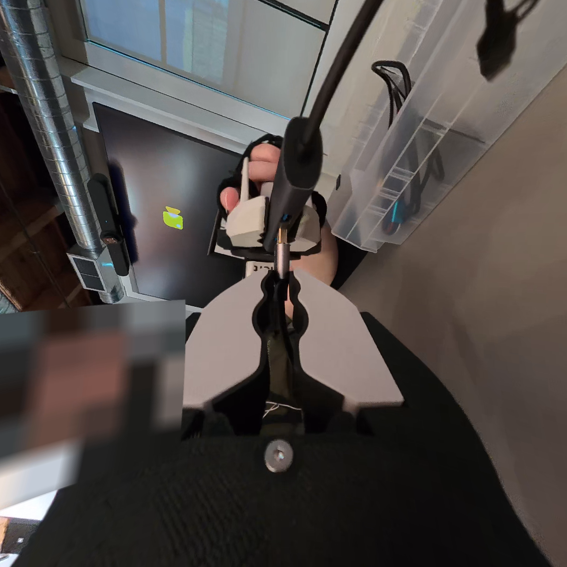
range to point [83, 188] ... 8.4ft
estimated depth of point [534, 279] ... 0.6ft
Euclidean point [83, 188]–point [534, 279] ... 11.2ft
